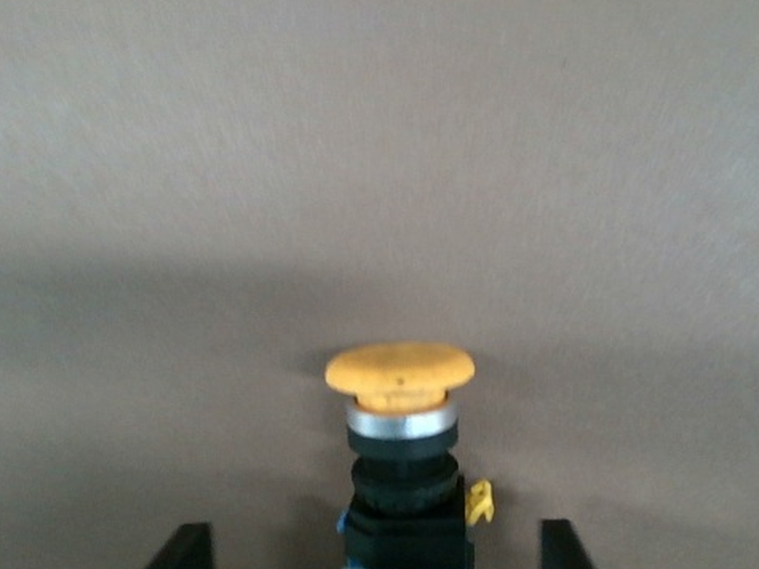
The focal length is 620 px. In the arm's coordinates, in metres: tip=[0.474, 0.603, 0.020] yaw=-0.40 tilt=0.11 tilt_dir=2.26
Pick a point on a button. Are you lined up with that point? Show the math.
Button: pixel (401, 501)
Where the gripper would land: (376, 536)
Error right in the picture: about 0.008 m
Error up in the picture: about 0.013 m
Picture right, in the arm's axes = (cos(yaw), sin(yaw)) = (cos(-0.40), sin(-0.40)) = (0.921, -0.389)
Picture up, in the arm's axes = (-sin(yaw), cos(yaw)) = (0.389, 0.921)
Move = error right * picture right + error up * picture up = 0.008 * (0.921, -0.389) + 0.013 * (0.389, 0.921) = (0.012, 0.009) m
Goal = tip + move = (0.474, 0.603) + (0.012, 0.009) = (0.486, 0.612) m
Distance to move = sqrt(0.012^2 + 0.009^2) = 0.015 m
Lined up (within 0.02 m)? 0.015 < 0.02, so yes
